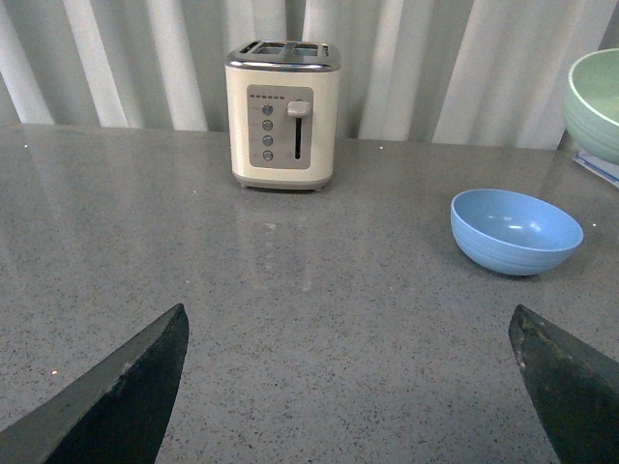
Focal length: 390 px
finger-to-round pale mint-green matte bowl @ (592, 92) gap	16.3 in
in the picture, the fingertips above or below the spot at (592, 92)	below
